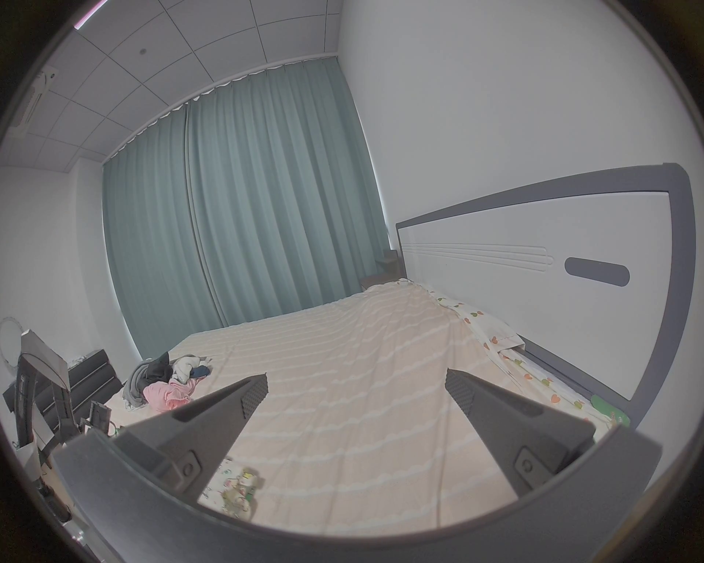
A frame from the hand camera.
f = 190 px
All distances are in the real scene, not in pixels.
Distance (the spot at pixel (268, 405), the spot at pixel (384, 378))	36.6 cm.
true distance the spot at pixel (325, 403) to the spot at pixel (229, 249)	162.1 cm.
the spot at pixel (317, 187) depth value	155.2 cm.
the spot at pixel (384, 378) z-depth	46.9 cm.
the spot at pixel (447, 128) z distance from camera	54.2 cm.
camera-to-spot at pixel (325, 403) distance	46.7 cm.
